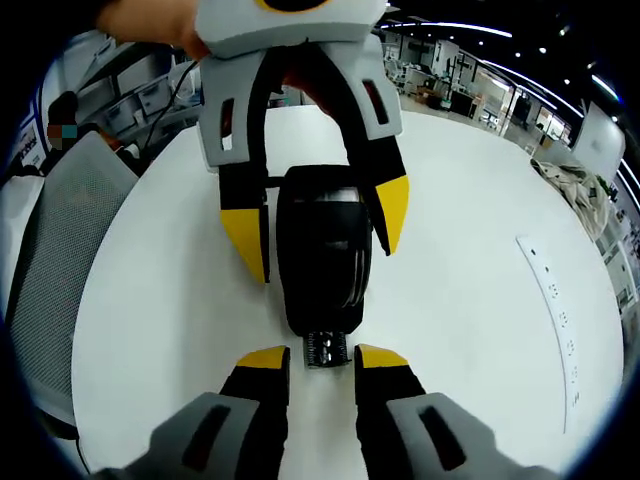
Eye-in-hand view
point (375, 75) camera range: 7.5cm.
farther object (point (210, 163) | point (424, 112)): Point (424, 112).
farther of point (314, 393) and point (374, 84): Point (314, 393).
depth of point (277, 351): 9.6cm.
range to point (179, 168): 27.0cm.
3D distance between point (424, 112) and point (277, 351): 396.0cm.
